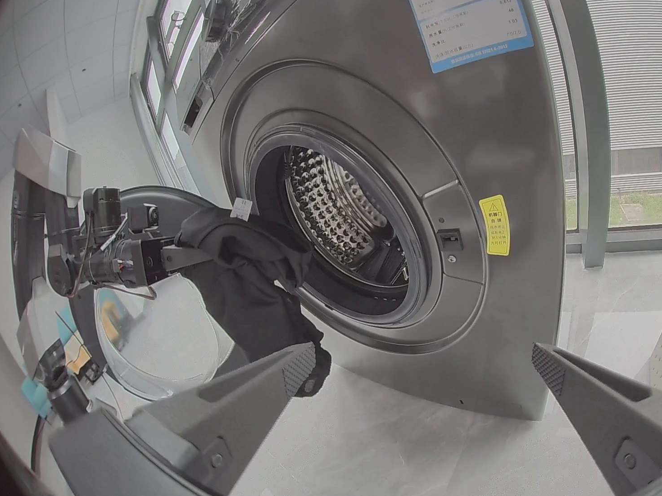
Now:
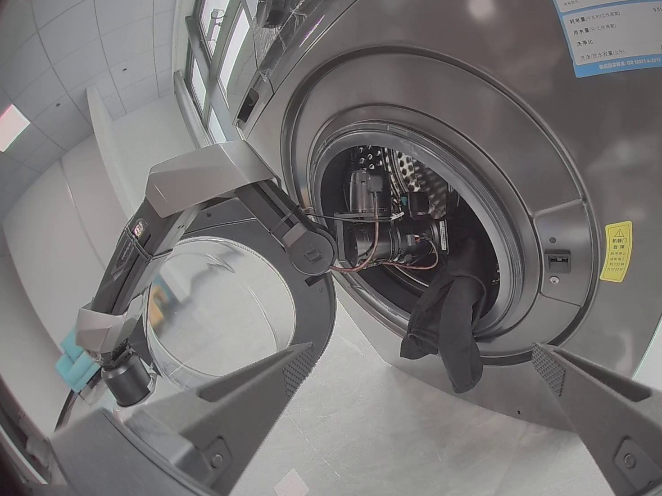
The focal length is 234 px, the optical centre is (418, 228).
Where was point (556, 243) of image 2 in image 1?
[445, 223]
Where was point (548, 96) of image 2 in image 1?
[415, 92]
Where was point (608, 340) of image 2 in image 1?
[516, 315]
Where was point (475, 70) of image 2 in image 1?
[360, 76]
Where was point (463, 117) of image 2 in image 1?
[357, 117]
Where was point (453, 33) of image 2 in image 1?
[342, 47]
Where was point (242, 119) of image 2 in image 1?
[188, 124]
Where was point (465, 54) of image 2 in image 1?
[352, 64]
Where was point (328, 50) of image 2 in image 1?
[256, 63]
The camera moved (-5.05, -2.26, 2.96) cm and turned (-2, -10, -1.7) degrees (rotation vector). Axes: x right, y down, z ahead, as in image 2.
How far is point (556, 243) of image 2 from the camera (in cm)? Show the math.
Same point in image 1: (445, 223)
Lens distortion: too large to triangulate
Depth by eye ≈ 17.3 cm
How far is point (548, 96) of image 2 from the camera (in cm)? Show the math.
Same point in image 1: (415, 92)
Lens distortion: too large to triangulate
Depth by eye ≈ 11.6 cm
